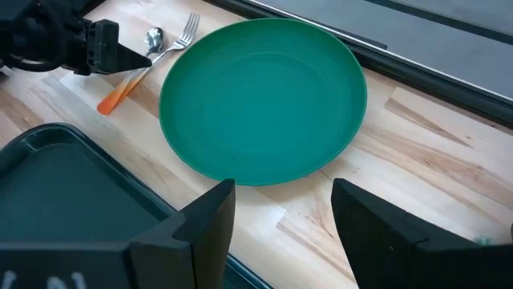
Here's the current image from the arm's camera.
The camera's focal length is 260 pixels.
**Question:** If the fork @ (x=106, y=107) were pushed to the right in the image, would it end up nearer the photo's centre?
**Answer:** Yes.

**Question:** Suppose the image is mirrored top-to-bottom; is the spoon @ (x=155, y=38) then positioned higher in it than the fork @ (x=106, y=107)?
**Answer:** No.

